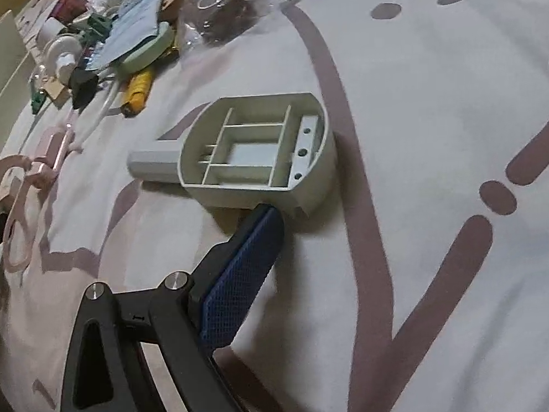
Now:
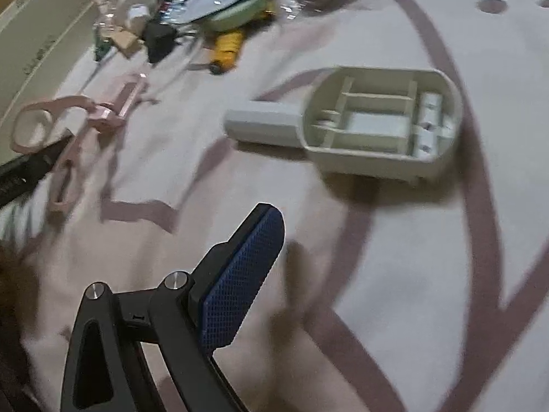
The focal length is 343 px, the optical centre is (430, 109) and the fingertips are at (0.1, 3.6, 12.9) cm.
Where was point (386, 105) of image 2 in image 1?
[263, 134]
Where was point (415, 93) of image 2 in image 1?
[292, 118]
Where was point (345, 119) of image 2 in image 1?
[228, 152]
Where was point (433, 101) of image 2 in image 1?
[310, 124]
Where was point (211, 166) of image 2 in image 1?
[124, 209]
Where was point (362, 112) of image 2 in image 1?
[243, 143]
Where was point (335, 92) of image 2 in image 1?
[217, 126]
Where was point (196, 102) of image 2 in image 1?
[112, 147]
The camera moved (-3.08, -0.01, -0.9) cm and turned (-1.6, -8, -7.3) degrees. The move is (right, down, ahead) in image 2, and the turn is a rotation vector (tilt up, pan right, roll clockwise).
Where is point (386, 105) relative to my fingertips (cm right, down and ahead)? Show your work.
Match in image 1: (263, 134)
Lens distortion: too large to triangulate
Depth ≈ 14.0 cm
Right of the camera = (x - centre x) · depth / focal length = (386 - 430) · 14.0 / 343 = -1.8 cm
Down from the camera = (y - centre y) · depth / focal length = (105 - 109) · 14.0 / 343 = -0.2 cm
From the fingertips = (right, down, depth) - fingertips = (-1.8, -0.2, 14.0) - (0.1, 3.6, 12.9) = (-1.9, -3.8, 1.1) cm
Between the fingers? no
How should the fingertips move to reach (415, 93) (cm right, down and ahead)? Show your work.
Match in image 1: (292, 118)
Lens distortion: too large to triangulate
Depth ≈ 14.3 cm
Right of the camera = (x - centre x) · depth / focal length = (415 - 430) · 14.3 / 343 = -0.6 cm
Down from the camera = (y - centre y) · depth / focal length = (93 - 109) · 14.3 / 343 = -0.7 cm
From the fingertips = (right, down, depth) - fingertips = (-0.6, -0.7, 14.3) - (0.1, 3.6, 12.9) = (-0.7, -4.3, 1.4) cm
Between the fingers? no
